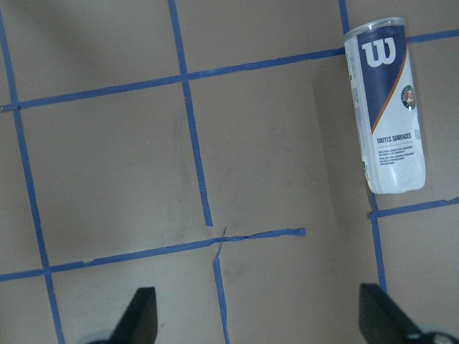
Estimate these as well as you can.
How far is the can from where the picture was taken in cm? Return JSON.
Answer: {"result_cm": 41.4}
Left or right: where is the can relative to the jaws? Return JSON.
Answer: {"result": "right"}
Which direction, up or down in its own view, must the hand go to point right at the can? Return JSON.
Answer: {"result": "up"}
